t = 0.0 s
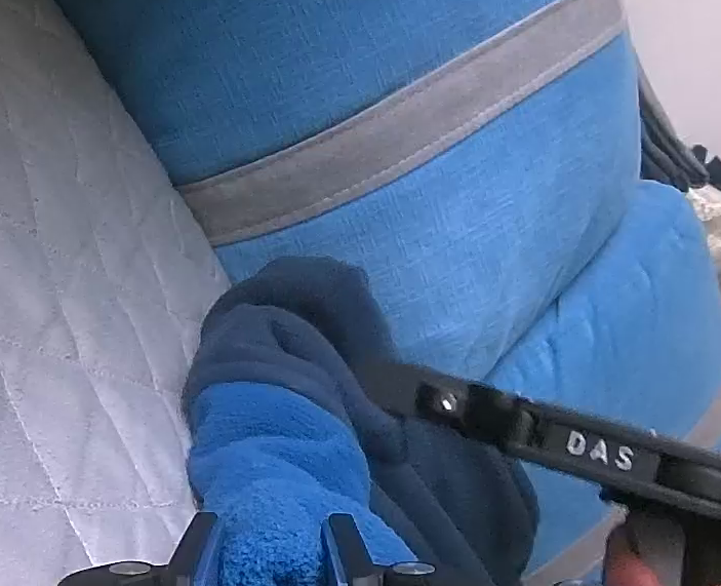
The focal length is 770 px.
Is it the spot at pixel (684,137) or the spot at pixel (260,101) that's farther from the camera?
the spot at pixel (684,137)
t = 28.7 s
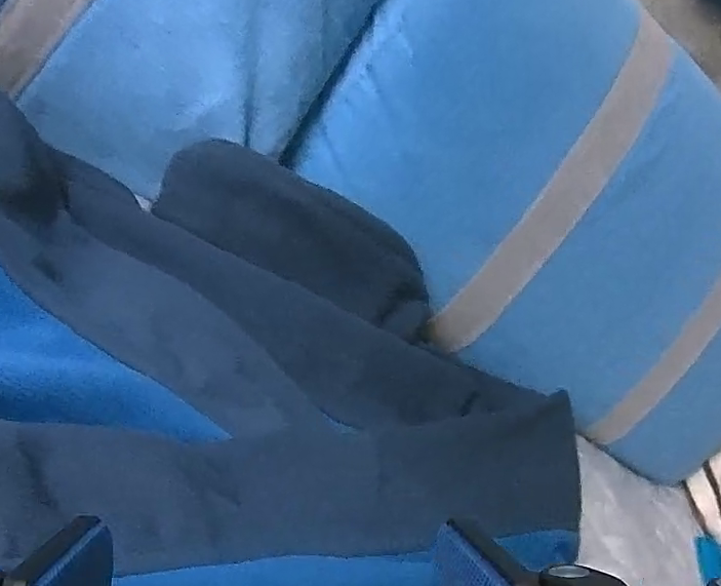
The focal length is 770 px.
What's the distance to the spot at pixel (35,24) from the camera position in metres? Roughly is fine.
0.37 m
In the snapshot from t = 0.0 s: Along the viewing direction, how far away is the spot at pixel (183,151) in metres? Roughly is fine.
0.32 m
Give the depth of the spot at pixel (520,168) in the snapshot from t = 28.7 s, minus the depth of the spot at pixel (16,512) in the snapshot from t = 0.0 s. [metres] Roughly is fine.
0.39 m
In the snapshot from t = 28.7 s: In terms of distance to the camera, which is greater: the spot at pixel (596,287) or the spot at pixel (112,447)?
the spot at pixel (596,287)
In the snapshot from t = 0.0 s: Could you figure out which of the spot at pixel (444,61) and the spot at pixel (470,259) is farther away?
the spot at pixel (470,259)
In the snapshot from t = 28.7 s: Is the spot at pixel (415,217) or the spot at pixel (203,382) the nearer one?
the spot at pixel (203,382)
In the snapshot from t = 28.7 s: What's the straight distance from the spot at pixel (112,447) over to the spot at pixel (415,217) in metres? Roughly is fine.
0.30 m
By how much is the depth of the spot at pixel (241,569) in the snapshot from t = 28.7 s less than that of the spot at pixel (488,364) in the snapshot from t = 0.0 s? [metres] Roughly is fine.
0.15 m
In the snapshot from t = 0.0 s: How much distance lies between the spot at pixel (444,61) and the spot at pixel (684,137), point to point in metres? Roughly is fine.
0.57 m
